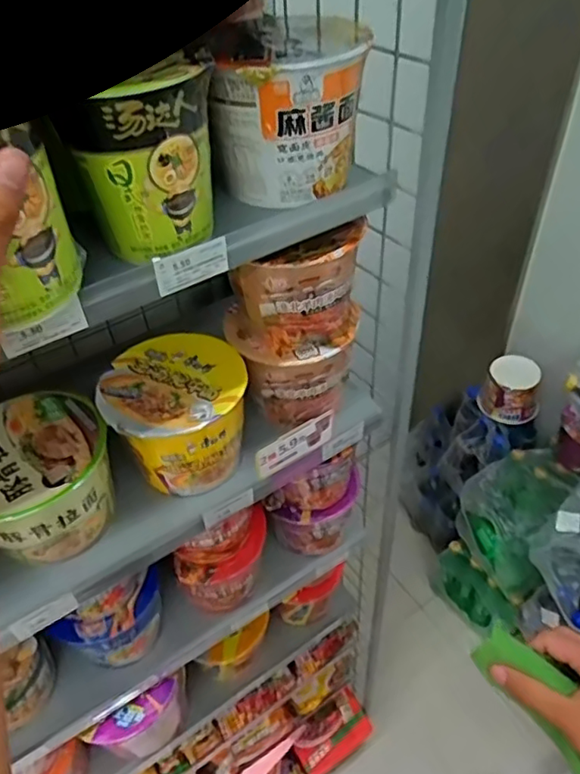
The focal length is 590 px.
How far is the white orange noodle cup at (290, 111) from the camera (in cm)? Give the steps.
Endpoints: (290, 16), (290, 208)
Physical size: about 14.3 cm
Size in pixels = 208 - 16 = 192 px
Distance from the camera = focal length * physical size / size in pixels = 590 * 14.3 / 192 = 43.9 cm
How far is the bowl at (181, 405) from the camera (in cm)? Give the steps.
Endpoints: (178, 332), (177, 496)
Physical size: about 15.8 cm
Size in pixels = sqrt((178 - 177)^2 + (496 - 332)^2) = 164 px
Distance from the camera = focal length * physical size / size in pixels = 590 * 15.8 / 164 = 56.8 cm
